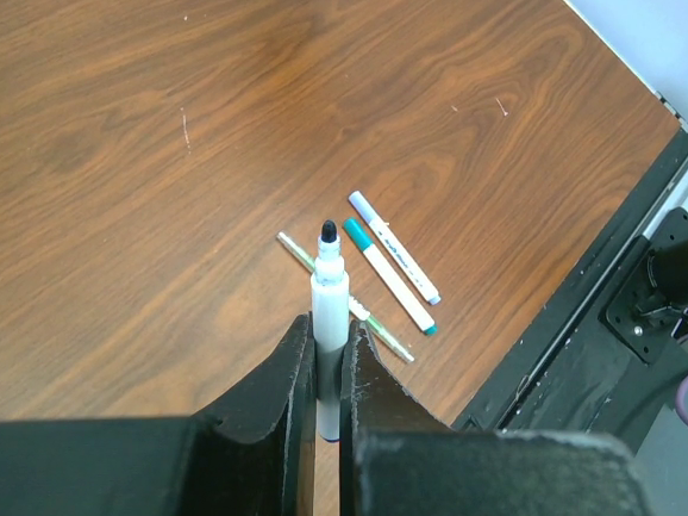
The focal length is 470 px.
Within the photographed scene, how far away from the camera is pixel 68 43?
39.6 cm

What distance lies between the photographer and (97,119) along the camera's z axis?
0.382m

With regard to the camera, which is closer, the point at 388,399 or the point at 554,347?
the point at 388,399

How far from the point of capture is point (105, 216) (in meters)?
0.361

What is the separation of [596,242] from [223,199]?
390mm

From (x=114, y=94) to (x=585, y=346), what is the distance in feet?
1.589

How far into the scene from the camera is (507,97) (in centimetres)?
51.9

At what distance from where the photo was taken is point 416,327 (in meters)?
0.403

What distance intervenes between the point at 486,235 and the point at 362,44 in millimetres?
238

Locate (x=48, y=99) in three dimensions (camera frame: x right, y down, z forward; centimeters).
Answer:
(-23.8, -12.8, 37.6)

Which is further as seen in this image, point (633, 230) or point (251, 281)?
point (633, 230)

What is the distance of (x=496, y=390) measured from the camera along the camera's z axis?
1.343 feet

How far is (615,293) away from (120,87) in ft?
1.667

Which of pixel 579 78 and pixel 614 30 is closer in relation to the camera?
pixel 579 78

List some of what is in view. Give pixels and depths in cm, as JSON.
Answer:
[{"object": "pen", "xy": [329, 290], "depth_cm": 11.0}]

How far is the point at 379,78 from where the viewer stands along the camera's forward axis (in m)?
0.475

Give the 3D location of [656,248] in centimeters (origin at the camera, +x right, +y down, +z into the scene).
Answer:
(34.2, -1.0, 49.2)

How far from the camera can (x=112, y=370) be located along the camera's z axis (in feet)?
1.085
